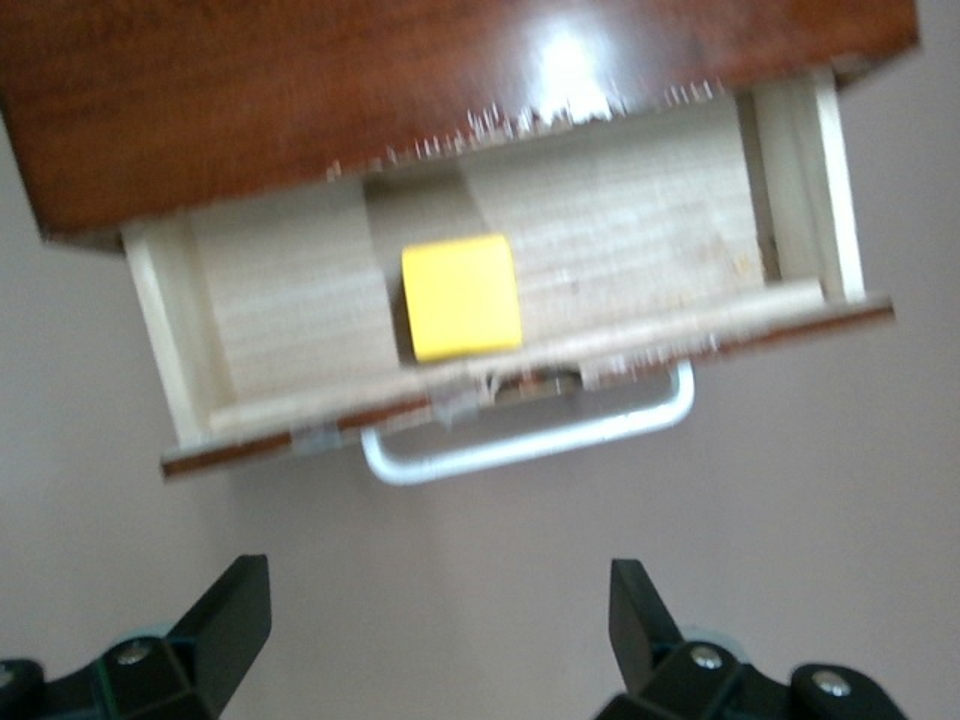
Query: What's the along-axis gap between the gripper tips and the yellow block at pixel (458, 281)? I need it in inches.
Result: Looks like 4.4 inches.
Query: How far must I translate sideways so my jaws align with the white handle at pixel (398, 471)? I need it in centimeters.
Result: 3.1 centimeters to the left to line up with the white handle at pixel (398, 471).
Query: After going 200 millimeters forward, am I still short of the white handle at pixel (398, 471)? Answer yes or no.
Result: No.
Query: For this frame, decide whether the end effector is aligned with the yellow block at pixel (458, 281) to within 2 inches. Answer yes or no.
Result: No.
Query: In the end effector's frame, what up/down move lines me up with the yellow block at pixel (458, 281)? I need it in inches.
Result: For the arm to point straight at the yellow block at pixel (458, 281), its up/down shift in the end effector's frame is 3.3 inches up.
